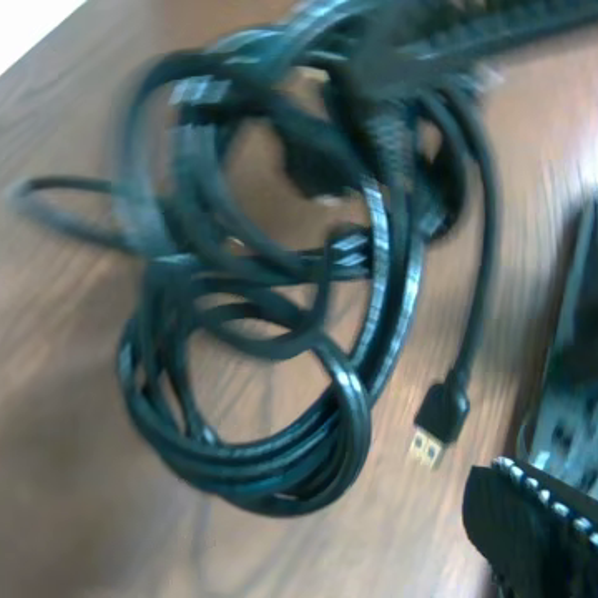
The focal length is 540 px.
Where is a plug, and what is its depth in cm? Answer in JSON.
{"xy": [441, 417], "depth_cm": 19.6}
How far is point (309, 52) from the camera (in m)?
0.144
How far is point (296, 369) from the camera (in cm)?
45.5
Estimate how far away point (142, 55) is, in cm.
74.7
